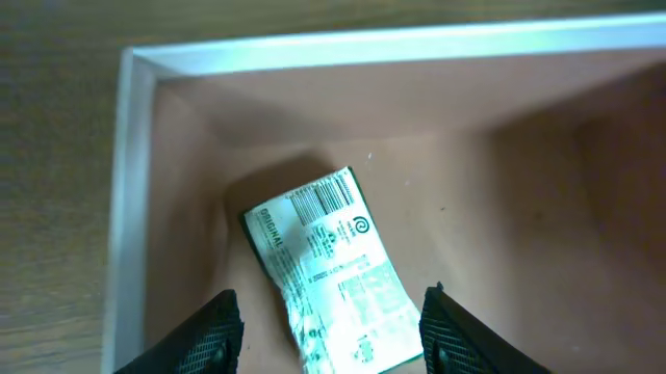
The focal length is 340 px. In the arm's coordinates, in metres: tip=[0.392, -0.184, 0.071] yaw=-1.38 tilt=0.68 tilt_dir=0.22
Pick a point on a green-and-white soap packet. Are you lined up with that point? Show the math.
Green-and-white soap packet: at (328, 271)
Going straight down, the gripper lands at: (333, 292)
Offset right in the image ~ -0.002 m
Offset up in the image ~ 0.009 m
Image right, in the arm's axes = (cos(yaw), sin(yaw)) = (cos(-1.38), sin(-1.38)) = (0.190, -0.982)
Image up, in the arm's axes = (-sin(yaw), cos(yaw)) = (0.982, 0.190)
Move = offset right * image right + offset up * image up = -0.002 * (0.190, -0.982) + 0.009 * (0.982, 0.190) = (0.008, 0.004) m
Goal = tip + move = (0.392, -0.184) + (0.008, 0.004) = (0.400, -0.180) m
Length of the move = sqrt(0.008**2 + 0.004**2) = 0.009 m
Lined up (within 0.02 m)? 0.009 < 0.02, so yes
